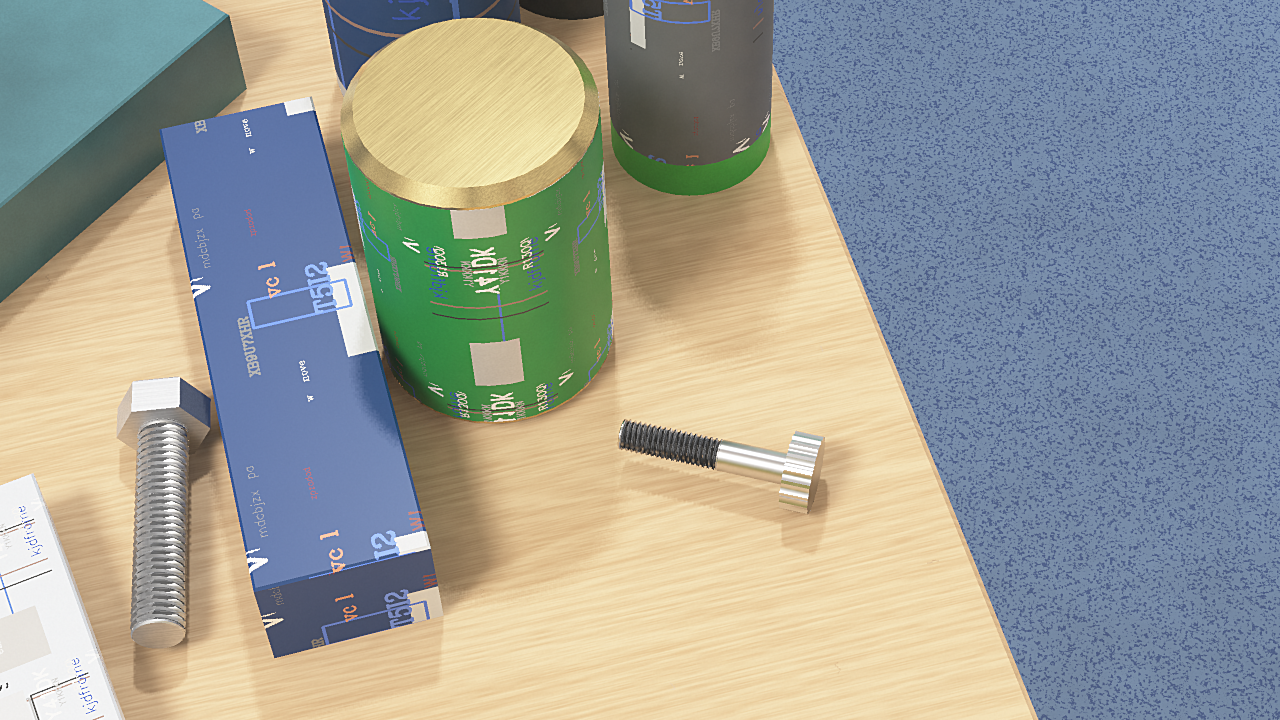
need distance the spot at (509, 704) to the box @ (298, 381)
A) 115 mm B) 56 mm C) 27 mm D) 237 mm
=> A
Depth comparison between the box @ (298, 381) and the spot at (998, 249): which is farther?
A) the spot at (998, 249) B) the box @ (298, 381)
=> A
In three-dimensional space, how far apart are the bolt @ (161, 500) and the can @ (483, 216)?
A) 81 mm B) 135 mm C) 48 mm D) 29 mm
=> B
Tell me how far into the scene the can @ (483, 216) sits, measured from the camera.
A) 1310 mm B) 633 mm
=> B
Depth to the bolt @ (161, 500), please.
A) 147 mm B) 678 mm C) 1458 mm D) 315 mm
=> B
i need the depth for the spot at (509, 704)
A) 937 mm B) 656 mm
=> B
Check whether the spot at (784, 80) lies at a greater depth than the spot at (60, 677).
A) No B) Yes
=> B
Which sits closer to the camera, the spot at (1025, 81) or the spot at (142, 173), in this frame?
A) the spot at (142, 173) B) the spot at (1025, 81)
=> A
